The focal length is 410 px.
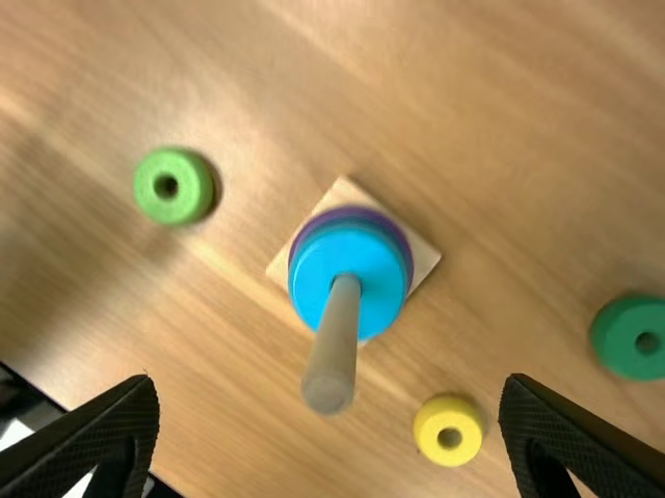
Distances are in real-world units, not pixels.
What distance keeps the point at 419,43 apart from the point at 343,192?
10.7cm

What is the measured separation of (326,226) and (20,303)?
0.27 meters

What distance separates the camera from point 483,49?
25.3 centimetres

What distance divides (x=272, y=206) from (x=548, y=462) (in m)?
0.23

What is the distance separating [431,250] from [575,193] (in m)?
0.10

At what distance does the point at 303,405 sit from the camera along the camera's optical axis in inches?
12.08

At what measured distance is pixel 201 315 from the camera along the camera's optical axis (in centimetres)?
30.2

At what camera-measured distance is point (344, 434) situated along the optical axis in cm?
30.8

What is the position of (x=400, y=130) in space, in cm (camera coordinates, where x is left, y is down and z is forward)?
(-4.9, -8.0, 26.6)

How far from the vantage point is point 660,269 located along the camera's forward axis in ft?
0.88

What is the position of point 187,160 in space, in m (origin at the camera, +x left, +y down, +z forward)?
(0.090, -0.059, 0.263)

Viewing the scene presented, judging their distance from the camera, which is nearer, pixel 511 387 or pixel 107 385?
pixel 511 387

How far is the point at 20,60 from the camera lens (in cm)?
28.1

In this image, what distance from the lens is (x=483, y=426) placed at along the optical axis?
0.28 meters

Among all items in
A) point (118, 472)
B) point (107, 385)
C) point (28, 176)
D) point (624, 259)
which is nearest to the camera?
point (118, 472)

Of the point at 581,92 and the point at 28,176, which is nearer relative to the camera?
the point at 581,92

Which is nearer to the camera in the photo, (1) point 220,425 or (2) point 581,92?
(2) point 581,92

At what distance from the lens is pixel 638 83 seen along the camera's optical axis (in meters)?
0.25

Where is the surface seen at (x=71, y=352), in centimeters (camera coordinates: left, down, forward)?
(20.2, 8.1, 31.7)

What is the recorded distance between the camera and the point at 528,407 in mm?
82

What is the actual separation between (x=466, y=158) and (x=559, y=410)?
0.720ft

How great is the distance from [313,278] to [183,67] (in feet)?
0.58

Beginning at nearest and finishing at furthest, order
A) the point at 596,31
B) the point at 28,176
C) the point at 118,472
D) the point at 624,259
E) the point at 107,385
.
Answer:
1. the point at 118,472
2. the point at 596,31
3. the point at 624,259
4. the point at 28,176
5. the point at 107,385
